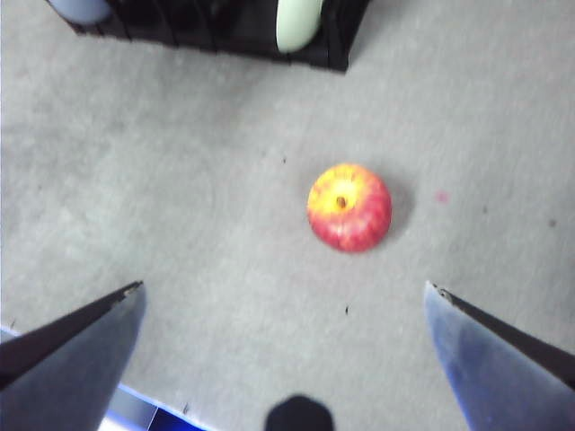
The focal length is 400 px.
the streaked red apple near (350,207) lateral side: right
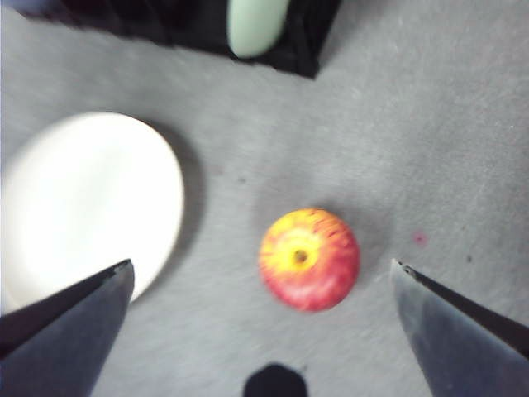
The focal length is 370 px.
the yellow plate near (87,202) lateral side: left
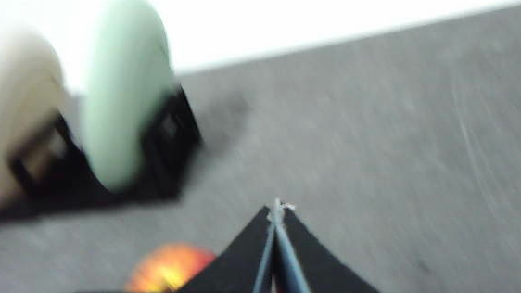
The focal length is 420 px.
the apple near (167,270) lateral side: left
